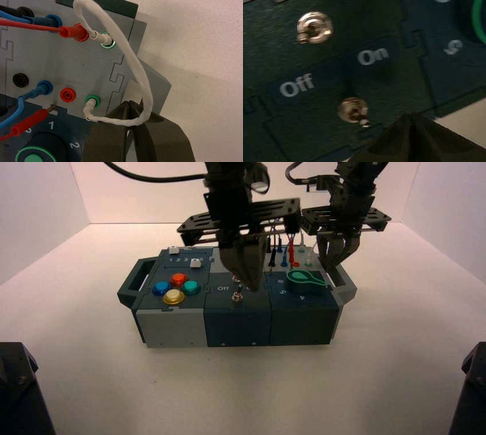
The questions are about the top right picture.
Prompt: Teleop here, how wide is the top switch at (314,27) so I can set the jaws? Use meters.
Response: 0.019

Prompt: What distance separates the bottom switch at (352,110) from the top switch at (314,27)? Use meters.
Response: 0.053

